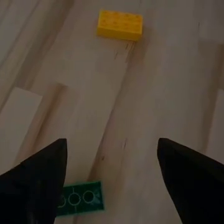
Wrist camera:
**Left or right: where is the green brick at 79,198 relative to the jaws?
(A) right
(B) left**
B

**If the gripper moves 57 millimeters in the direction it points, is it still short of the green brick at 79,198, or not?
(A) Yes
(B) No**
A

